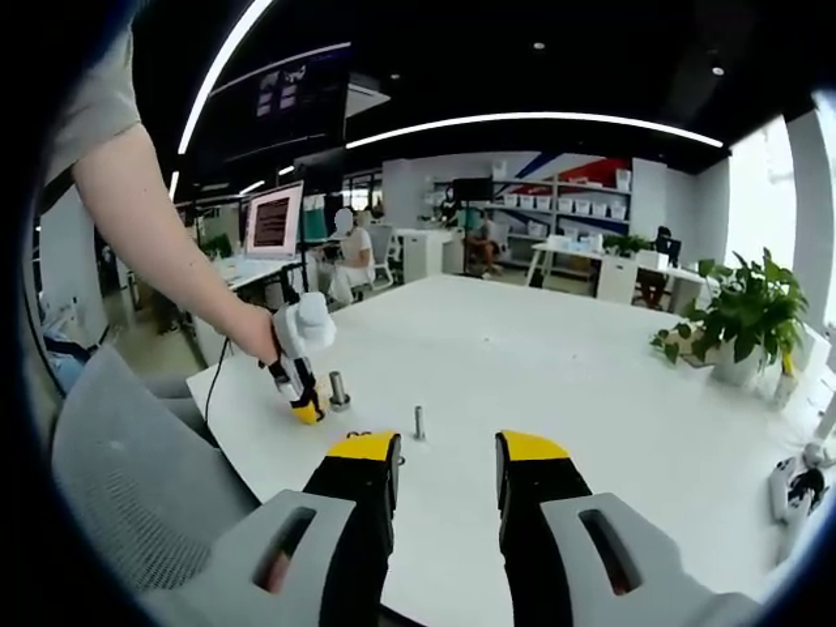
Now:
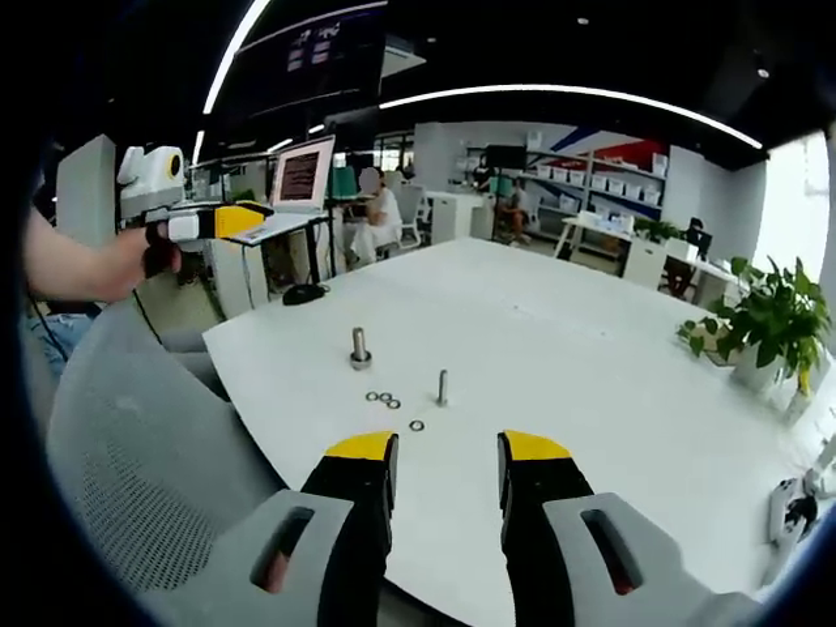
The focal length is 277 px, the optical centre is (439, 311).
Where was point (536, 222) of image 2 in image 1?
[506, 252]
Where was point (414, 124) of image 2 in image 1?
[381, 162]
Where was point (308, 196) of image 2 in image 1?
[280, 242]
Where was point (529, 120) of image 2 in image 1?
[493, 150]
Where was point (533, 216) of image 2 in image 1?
[503, 245]
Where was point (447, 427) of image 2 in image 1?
[429, 460]
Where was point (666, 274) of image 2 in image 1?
[640, 286]
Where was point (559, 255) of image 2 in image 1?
[531, 282]
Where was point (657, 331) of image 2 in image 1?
[632, 344]
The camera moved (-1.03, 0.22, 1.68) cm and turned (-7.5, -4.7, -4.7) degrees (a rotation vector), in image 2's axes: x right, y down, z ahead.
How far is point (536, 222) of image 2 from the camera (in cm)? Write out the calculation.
Match in image 1: (506, 252)
Lens distortion: too large to triangulate
Depth ≈ 464.4 cm
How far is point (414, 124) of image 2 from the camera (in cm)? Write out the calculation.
Match in image 1: (381, 162)
Lens distortion: too large to triangulate
Depth ≈ 571.1 cm
